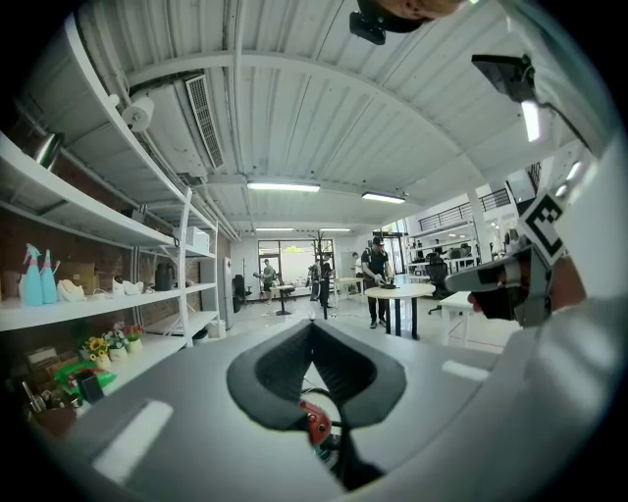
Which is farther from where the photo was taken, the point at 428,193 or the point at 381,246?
the point at 428,193

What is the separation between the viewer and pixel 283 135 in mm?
1629

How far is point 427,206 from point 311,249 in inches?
158.37

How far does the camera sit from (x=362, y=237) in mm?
5301

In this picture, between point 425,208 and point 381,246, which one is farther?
point 425,208

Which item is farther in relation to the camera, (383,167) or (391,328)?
(383,167)

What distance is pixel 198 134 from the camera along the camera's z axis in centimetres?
112.2

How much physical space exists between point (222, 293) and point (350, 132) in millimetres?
3410

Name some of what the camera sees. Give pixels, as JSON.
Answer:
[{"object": "red vacuum", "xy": [315, 424]}]

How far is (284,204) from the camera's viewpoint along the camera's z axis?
11.983 feet

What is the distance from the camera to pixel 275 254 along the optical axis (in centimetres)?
513.0

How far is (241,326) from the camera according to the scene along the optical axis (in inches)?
108.76

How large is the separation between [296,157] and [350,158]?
34.19 inches

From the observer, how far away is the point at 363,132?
1.627 metres

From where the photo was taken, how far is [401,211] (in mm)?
4354

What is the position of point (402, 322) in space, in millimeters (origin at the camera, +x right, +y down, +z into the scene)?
(1608, 1303, 2233)

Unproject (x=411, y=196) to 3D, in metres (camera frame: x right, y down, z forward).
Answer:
(2.724, -1.438, 3.490)

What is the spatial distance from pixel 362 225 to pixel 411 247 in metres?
1.748
